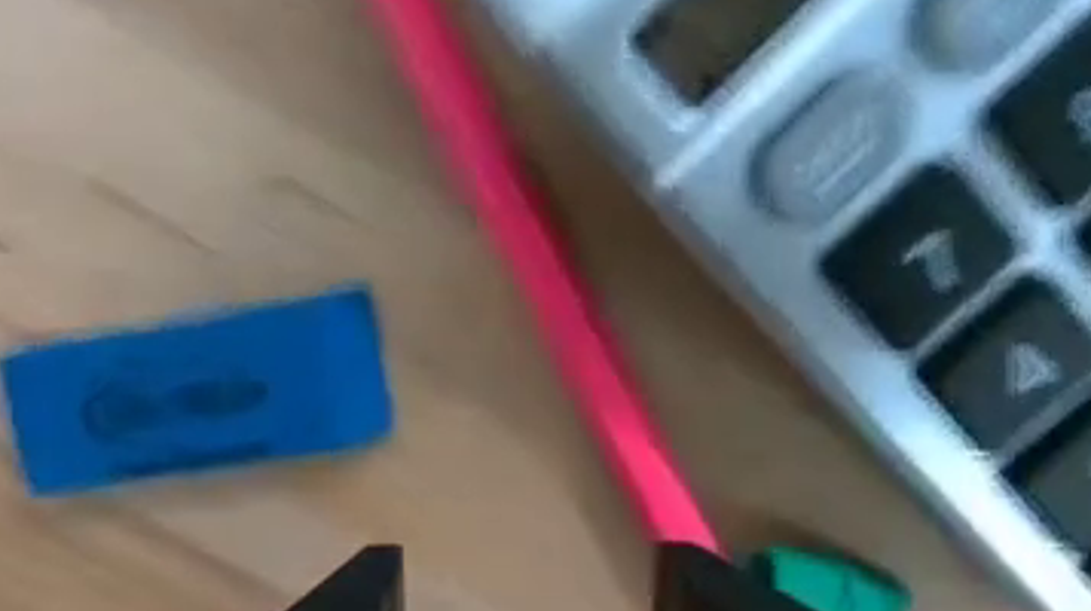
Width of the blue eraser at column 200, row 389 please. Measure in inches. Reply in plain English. A grasp on the blue eraser at column 200, row 389 requires a jaw opening of about 0.8 inches.
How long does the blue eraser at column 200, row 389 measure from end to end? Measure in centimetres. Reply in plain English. The estimate for the length of the blue eraser at column 200, row 389 is 5.3 centimetres.
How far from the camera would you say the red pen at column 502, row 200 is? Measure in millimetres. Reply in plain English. The range from the camera to the red pen at column 502, row 200 is 127 millimetres.
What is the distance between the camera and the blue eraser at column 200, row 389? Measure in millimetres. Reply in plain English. The blue eraser at column 200, row 389 lies at roughly 136 millimetres from the camera.
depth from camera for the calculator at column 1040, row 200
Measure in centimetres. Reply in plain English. The z-distance from the camera to the calculator at column 1040, row 200 is 10.9 centimetres.
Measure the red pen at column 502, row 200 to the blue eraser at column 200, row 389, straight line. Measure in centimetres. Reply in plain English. The straight-line distance between the red pen at column 502, row 200 and the blue eraser at column 200, row 389 is 4.9 centimetres.
